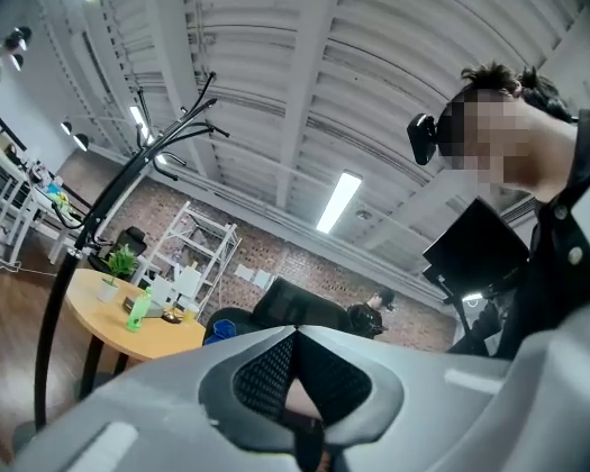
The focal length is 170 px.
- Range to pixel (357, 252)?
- 284.9cm
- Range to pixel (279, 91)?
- 150.4cm
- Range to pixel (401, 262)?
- 313.3cm
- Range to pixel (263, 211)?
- 304.9cm
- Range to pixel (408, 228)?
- 194.0cm
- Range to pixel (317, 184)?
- 244.1cm
